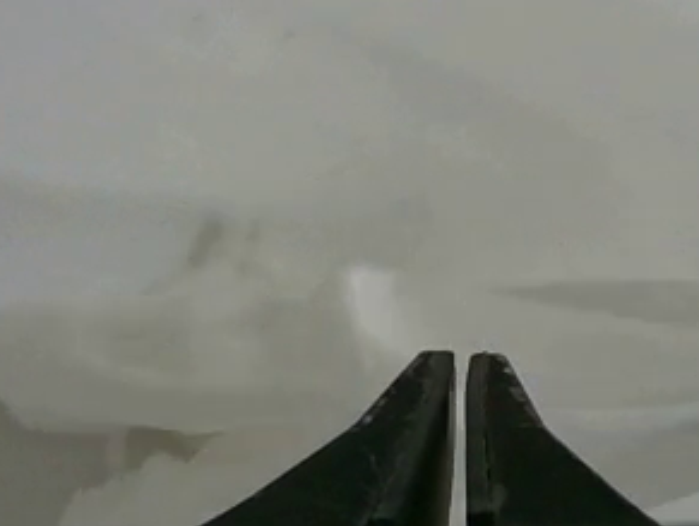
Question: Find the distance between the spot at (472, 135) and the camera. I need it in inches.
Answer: 18.8

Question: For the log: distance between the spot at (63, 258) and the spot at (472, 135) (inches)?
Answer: 8.8

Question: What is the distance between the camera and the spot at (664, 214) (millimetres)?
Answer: 565

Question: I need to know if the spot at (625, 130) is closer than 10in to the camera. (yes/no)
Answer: no

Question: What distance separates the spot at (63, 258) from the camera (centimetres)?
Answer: 33.4

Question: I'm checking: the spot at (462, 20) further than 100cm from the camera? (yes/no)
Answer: no

